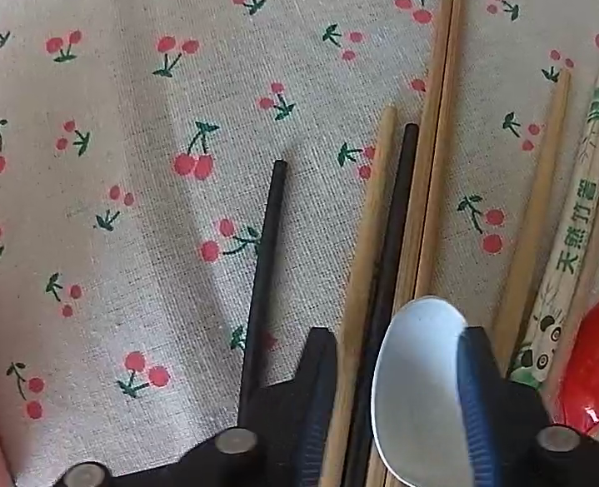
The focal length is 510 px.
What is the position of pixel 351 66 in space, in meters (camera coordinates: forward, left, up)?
(0.152, -0.015, 0.055)

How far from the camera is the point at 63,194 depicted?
0.485 feet

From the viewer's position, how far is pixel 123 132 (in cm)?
15.0

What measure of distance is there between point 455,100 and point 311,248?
0.210 ft

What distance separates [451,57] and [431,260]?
0.066 m

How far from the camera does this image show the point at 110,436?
13.8cm

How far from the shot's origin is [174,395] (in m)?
0.139

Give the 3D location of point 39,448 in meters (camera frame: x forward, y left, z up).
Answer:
(0.138, 0.085, -0.064)

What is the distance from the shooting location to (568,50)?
0.152 m

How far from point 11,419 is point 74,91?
0.347ft

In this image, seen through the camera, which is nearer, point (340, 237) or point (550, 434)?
point (550, 434)

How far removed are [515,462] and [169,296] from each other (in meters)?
0.103

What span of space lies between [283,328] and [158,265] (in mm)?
40

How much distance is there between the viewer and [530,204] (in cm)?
14.4

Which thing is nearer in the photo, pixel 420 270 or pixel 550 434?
pixel 550 434

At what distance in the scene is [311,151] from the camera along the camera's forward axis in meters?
0.148

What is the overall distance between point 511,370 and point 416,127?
0.078 meters

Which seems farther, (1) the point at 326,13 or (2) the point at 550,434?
(1) the point at 326,13

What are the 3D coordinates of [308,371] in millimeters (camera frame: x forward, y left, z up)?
(98, -1, -25)

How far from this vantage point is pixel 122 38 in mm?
154

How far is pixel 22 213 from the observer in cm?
14.7
